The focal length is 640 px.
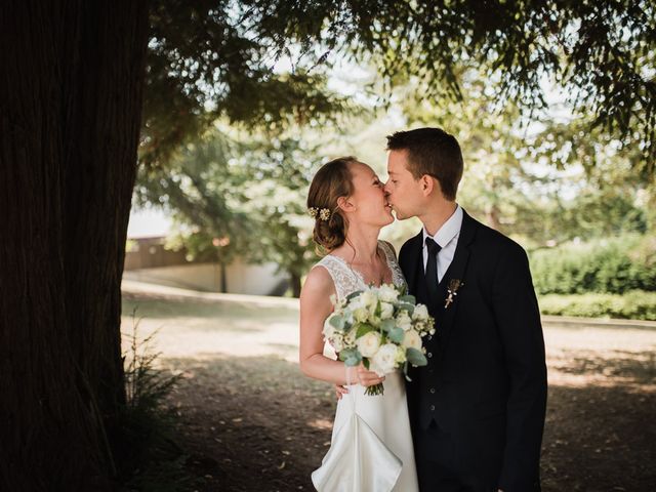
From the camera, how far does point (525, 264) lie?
2.84 metres

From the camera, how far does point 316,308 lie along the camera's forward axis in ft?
10.3

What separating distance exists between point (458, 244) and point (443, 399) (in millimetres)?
726

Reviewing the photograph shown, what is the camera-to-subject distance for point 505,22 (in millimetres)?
5621

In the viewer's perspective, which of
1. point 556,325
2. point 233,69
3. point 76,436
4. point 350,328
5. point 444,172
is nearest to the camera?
point 350,328

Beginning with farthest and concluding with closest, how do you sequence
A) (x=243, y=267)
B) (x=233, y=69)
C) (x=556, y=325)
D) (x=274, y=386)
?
(x=243, y=267) → (x=556, y=325) → (x=274, y=386) → (x=233, y=69)

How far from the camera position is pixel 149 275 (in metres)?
28.7

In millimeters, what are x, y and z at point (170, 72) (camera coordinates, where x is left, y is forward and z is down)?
(1797, 7293, -1984)

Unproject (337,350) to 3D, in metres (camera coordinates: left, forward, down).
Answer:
(-0.04, 2.68, 0.44)

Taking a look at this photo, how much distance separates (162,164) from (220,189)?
1434 cm

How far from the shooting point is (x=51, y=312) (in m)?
3.77

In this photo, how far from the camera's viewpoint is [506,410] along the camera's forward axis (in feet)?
9.55

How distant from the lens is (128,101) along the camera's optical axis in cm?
463

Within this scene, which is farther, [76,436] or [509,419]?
[76,436]

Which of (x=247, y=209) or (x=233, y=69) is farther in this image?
(x=247, y=209)

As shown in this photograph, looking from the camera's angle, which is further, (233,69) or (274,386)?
(274,386)

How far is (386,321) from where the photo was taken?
2568mm

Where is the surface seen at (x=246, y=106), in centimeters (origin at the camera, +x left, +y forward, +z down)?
(103, 805, -176)

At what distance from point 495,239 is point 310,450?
14.7 feet

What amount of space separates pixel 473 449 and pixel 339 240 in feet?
4.24

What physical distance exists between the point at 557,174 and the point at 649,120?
14.1 m

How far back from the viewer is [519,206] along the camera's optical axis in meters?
19.9

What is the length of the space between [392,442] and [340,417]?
0.28 meters
